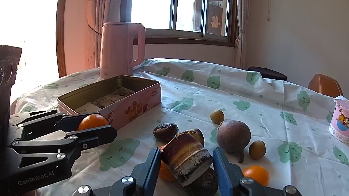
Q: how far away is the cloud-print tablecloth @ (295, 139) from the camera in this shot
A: Around 23.2 cm
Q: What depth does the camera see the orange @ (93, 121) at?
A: Around 13.8 cm
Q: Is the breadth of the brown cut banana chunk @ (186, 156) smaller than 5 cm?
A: Yes
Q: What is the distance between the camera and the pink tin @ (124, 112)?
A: Around 24.8 cm
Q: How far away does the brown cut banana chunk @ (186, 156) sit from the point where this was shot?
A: Around 10.5 cm
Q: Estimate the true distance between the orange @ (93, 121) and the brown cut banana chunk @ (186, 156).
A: Around 10.4 cm
